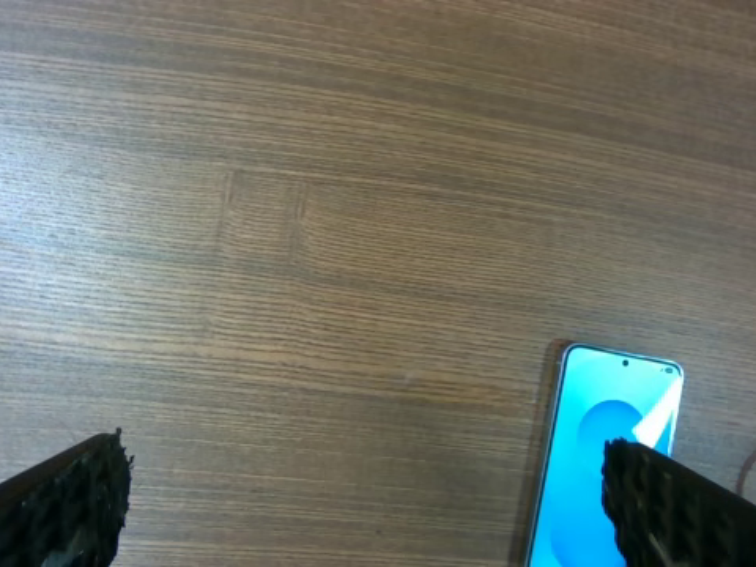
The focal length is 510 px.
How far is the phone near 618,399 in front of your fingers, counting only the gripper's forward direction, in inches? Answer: 5.9 inches
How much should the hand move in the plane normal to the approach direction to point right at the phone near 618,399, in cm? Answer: right: 13.2 centimeters / down: 10.4 centimeters
